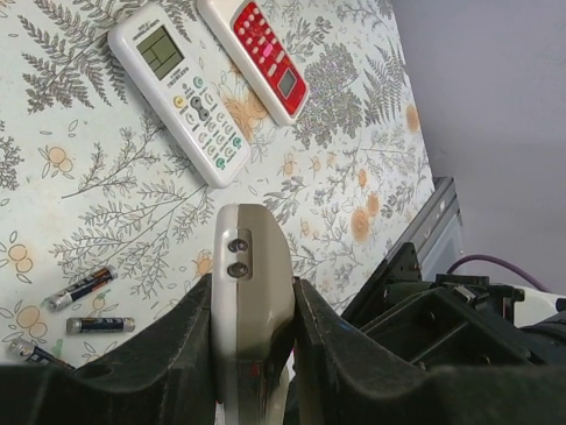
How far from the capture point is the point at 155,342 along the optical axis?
0.087 m

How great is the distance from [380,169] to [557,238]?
13.48 inches

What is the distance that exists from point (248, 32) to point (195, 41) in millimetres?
48

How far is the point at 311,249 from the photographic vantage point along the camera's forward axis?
45.9 cm

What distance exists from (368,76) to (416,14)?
17.2 cm

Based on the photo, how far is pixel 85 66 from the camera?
0.924 feet

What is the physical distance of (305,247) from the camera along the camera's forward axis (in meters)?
0.452

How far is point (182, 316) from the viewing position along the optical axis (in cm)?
10.3

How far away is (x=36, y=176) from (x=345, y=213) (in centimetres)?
33.3

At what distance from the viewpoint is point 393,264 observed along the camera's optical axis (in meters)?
0.586

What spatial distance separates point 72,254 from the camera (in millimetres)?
268

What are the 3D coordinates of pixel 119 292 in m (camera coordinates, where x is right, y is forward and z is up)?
(-0.107, 0.291, -0.052)

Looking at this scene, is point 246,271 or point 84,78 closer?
point 246,271

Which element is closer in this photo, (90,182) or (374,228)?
(90,182)

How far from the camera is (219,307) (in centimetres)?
11.0

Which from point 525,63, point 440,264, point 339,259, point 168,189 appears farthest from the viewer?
point 440,264

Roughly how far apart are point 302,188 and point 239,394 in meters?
0.339

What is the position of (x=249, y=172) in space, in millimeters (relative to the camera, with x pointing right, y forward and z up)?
(-29, 393, 34)

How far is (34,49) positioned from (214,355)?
23.5 cm

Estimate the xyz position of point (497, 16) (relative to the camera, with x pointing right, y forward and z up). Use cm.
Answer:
(28.0, 61.4, 25.5)

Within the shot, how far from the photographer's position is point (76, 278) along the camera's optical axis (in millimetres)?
269

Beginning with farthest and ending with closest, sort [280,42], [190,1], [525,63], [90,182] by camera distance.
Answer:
[525,63] > [280,42] > [190,1] > [90,182]

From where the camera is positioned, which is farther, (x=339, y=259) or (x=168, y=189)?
(x=339, y=259)
